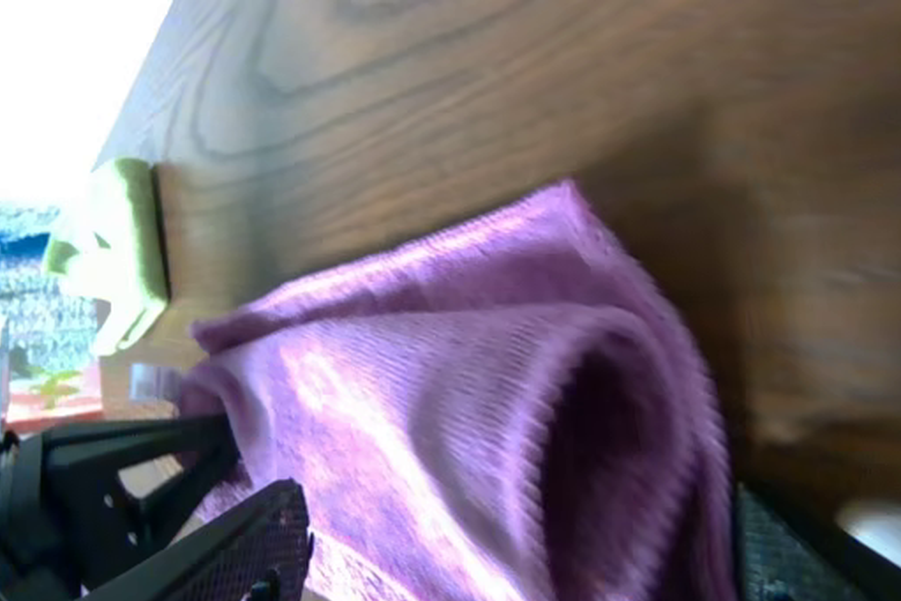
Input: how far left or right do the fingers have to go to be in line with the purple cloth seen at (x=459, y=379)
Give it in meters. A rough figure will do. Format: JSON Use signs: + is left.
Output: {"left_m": 0.01}
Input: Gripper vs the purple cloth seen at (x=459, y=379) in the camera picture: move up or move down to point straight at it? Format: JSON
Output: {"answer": "up"}
